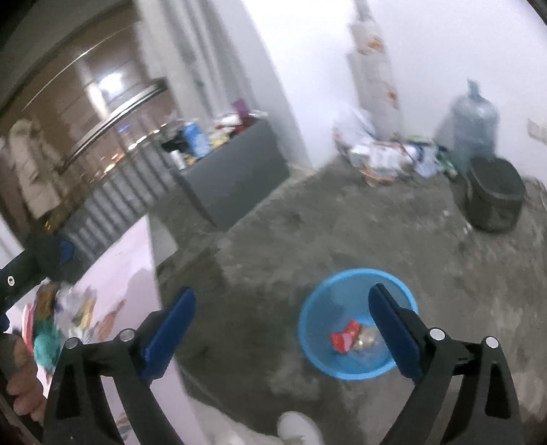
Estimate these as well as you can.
### How far into the scene is pixel x=190, y=266, counting from the camera (mm)? Reply in plain English.
Estimated at 1084 mm.

### Pixel x=248, y=347 is how far from the camera (mm)? Reply in plain English.
I'd say 653 mm.

### What's the z-distance of pixel x=320, y=107 from the camera (mm)? Reply in plain English.
I'd say 1153 mm.

### How far are pixel x=320, y=107 and pixel x=402, y=301 from each other (mm)? Reply in plain English.
It comes to 1127 mm.

